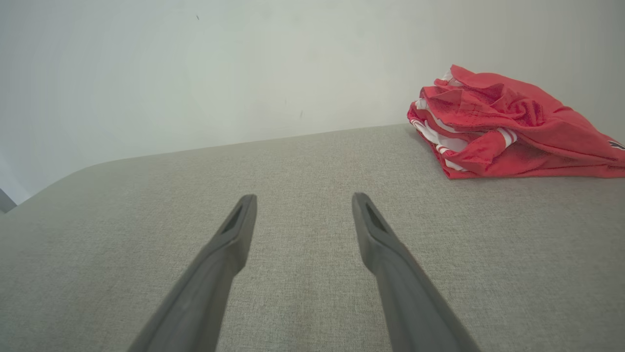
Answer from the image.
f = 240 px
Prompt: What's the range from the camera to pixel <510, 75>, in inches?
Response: 20.5 in from the camera.

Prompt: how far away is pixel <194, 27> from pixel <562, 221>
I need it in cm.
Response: They're about 70.6 cm apart.

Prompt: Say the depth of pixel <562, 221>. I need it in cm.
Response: Pixel <562, 221> sits about 19.7 cm away.

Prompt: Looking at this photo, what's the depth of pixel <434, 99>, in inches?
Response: It's about 11.8 in away.

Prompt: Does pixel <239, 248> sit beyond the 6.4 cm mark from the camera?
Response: Yep.

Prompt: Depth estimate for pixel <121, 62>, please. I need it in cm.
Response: It's roughly 58.1 cm from the lens.

